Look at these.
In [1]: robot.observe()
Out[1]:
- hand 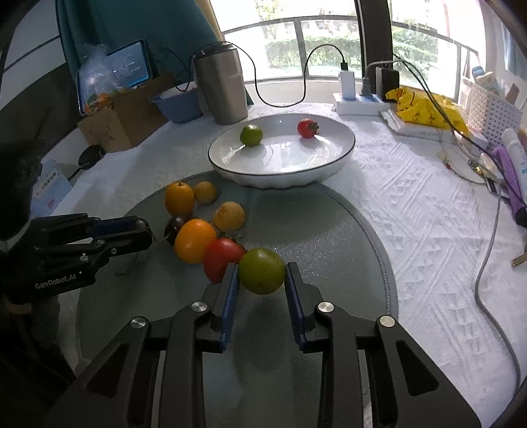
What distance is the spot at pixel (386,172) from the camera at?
Close to 20.1 cm.
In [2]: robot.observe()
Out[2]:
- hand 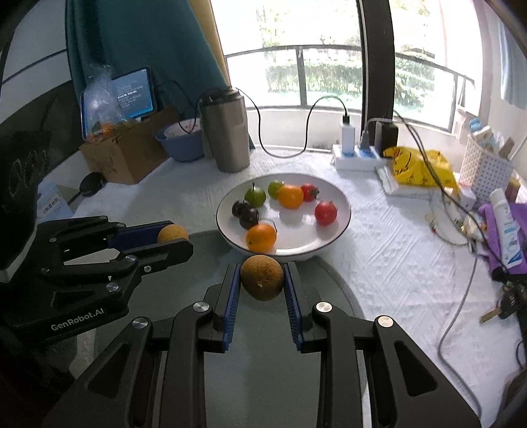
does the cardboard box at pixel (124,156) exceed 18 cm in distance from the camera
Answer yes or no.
yes
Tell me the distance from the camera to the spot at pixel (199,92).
It's about 44.6 cm away.
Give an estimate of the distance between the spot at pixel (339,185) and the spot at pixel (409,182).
12.8 cm or so.
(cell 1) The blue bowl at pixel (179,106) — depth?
Approximately 39.6 cm.
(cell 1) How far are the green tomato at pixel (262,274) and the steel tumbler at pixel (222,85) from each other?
My estimate is 34.8 cm.
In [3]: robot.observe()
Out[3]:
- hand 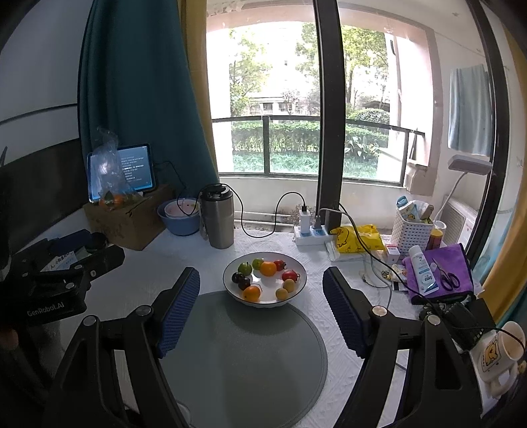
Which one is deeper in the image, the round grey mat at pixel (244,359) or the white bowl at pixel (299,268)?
I think the white bowl.
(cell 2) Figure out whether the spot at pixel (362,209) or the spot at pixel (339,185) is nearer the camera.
The nearer one is the spot at pixel (362,209).
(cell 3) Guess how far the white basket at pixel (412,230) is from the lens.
42.2 cm from the camera.
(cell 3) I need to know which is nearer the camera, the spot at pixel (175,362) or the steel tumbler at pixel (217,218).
The spot at pixel (175,362) is the nearer one.
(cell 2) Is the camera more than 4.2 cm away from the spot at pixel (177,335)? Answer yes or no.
yes
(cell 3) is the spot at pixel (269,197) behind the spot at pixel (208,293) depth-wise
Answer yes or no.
yes
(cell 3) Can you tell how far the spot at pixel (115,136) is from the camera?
Close to 55.2 cm.
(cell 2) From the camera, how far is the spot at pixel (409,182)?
27.5 cm.
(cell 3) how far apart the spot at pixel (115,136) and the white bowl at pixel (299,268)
About 73.3 cm, straight-line.
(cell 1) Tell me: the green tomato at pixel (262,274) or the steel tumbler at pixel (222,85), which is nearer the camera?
The green tomato is nearer the lens.
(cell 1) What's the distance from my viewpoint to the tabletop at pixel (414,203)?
It's roughly 16.3 cm from the lens.
